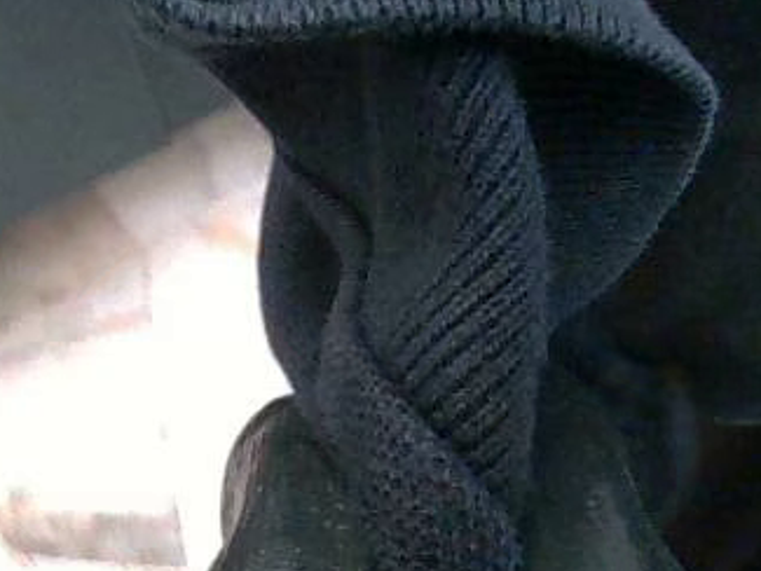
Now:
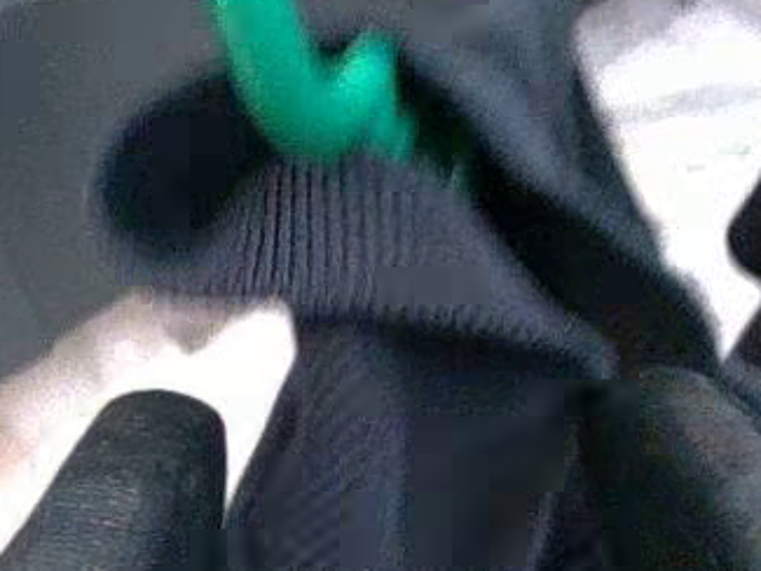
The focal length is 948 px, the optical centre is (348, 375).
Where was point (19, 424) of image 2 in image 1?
[134, 225]
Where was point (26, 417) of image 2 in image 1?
[141, 219]
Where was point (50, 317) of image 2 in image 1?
[165, 111]
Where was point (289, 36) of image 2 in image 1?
out of view
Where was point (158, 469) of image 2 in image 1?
on the gripper
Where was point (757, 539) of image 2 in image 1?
on the gripper
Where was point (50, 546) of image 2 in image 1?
on the gripper
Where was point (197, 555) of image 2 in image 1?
on the gripper
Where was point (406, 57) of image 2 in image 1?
out of view
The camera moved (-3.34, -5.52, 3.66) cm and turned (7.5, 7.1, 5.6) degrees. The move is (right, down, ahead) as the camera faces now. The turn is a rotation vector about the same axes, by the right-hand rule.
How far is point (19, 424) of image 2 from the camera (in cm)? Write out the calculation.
Match in image 1: (134, 225)
Lens distortion: small
With the camera's turn undone = (134, 225) rotated by (-7.5, -7.1, -5.6) degrees = (1, 375)
Shift in y = 375 - 424 = -49 px
Pixels from centre = 375 - 375 = 0 px
Depth = (focal length * move down - pixels from centre * move ahead) / shift = (948 * (-5.52) - 0 * 3.66) / (-49) = (-5232.96 - 0) / (-49) = -5232.96 / (-49) = 106.8 cm
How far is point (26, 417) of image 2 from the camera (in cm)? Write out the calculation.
Match in image 1: (141, 219)
Lens distortion: small
With the camera's turn undone = (141, 219) rotated by (-7.5, -7.1, -5.6) degrees = (8, 368)
Shift in y = 368 - 417 = -49 px
Pixels from centre = 368 - 375 = -7 px
Depth = (focal length * move down - pixels from centre * move ahead) / shift = (948 * (-5.52) - (-7) * 3.66) / (-49) = (-5232.96 - (-25.62)) / (-49) = -5207.34 / (-49) = 106.3 cm
